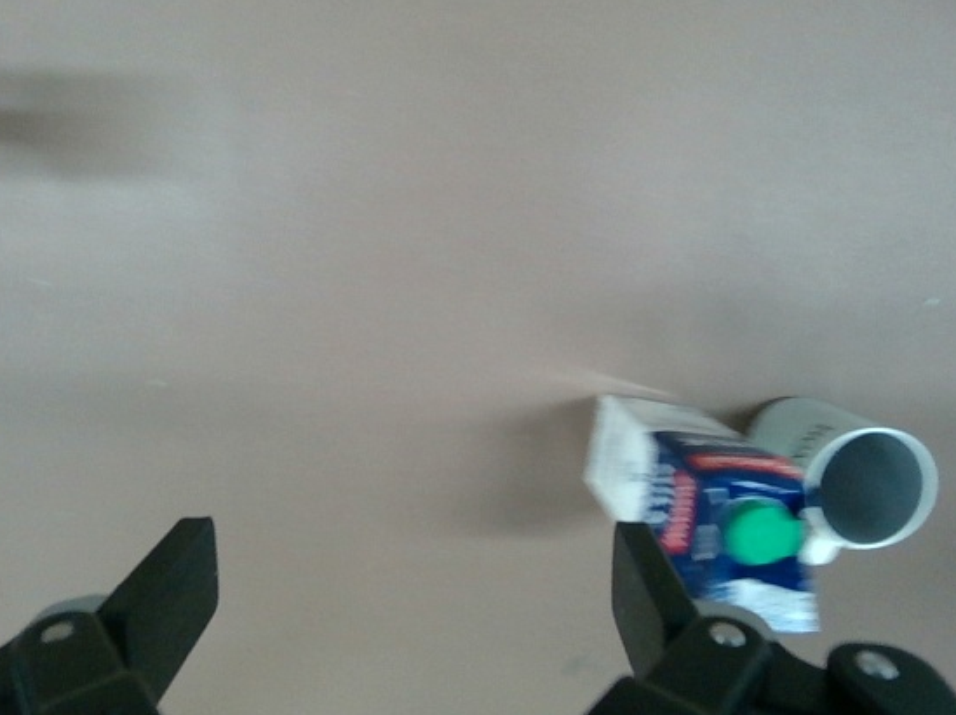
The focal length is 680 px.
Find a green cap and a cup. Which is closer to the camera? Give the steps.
Green cap: pixel (761, 533), depth ~ 33.4 cm
Cup: pixel (871, 477), depth ~ 48.1 cm
Comparison: 33.4 < 48.1
Closer to the camera: green cap
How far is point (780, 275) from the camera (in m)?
0.517
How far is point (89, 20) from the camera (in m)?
0.483
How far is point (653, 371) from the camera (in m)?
0.522
